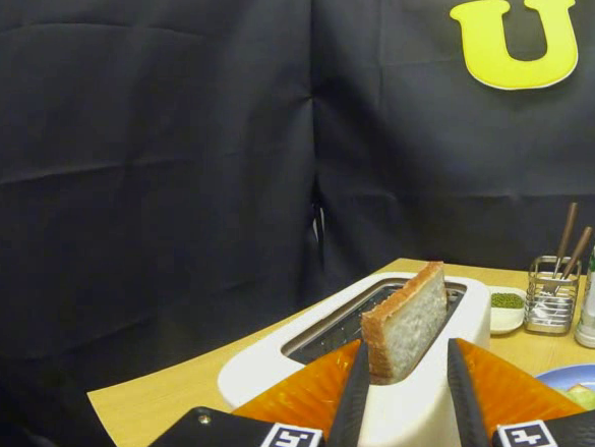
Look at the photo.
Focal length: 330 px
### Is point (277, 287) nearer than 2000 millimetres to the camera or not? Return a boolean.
True

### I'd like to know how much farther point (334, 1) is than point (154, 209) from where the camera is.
118 millimetres.

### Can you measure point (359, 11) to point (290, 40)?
218 millimetres.

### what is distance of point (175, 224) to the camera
726 millimetres.

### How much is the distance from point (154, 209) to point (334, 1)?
835 millimetres.

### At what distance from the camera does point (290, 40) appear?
829 millimetres.

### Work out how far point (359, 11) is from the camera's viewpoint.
759 millimetres.

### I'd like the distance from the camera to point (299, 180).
913 millimetres.

